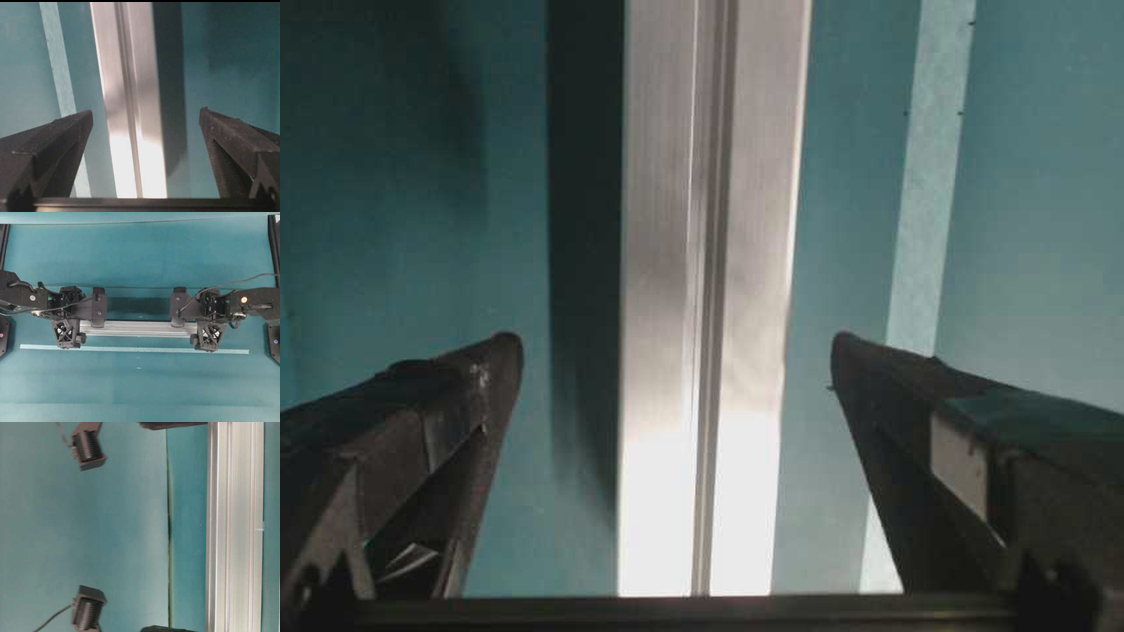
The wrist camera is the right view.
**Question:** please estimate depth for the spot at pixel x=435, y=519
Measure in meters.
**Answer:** 0.125 m or so.

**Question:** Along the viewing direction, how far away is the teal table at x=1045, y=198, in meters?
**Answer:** It's 0.185 m away.

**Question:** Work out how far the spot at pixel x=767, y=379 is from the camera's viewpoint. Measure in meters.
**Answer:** The spot at pixel x=767, y=379 sits about 0.161 m away.

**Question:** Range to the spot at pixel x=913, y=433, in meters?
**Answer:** 0.118 m, roughly.

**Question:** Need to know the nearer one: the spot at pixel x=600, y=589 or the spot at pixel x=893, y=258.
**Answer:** The spot at pixel x=893, y=258 is the nearer one.

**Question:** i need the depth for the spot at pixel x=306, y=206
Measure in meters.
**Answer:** It's 0.191 m away.

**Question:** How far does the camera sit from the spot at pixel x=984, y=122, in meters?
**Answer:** I'd say 0.181 m.

